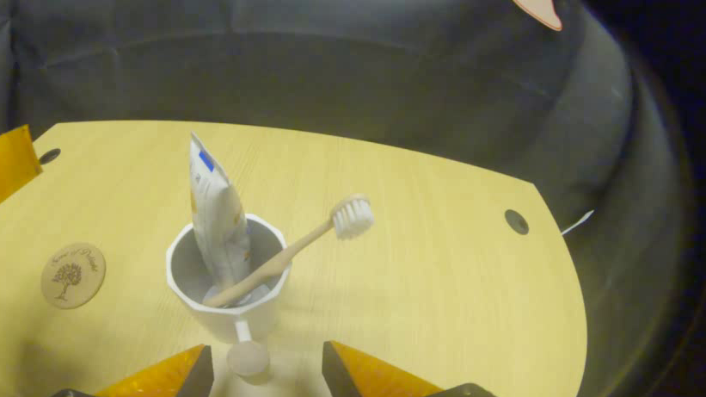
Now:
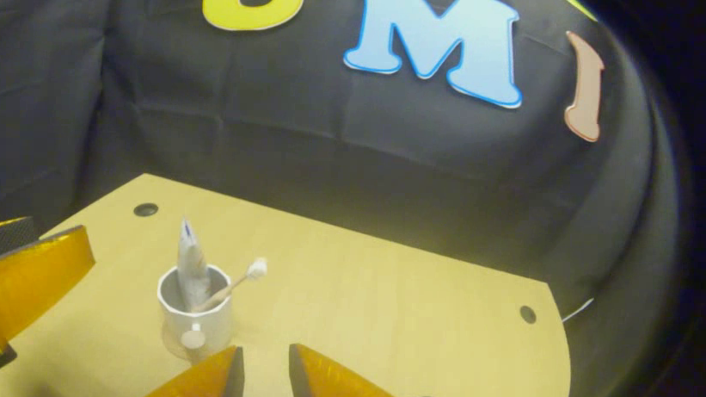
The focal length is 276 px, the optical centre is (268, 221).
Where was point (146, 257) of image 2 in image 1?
[45, 199]
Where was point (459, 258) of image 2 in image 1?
[412, 148]
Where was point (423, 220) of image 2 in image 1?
[354, 105]
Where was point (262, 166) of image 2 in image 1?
[162, 83]
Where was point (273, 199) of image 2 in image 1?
[182, 115]
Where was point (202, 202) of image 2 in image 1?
[105, 134]
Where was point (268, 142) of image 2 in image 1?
[162, 57]
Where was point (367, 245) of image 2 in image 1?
[289, 141]
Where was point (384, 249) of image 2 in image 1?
[312, 143]
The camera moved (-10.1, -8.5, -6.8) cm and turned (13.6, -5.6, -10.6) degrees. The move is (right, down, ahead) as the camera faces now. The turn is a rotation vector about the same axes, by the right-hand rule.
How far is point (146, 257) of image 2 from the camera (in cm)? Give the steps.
Same point in image 1: (45, 199)
Lens distortion: too large to triangulate
Depth by eye ≈ 42.8 cm
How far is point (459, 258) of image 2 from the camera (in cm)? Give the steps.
Same point in image 1: (412, 148)
Lens distortion: too large to triangulate
Depth by eye ≈ 50.0 cm
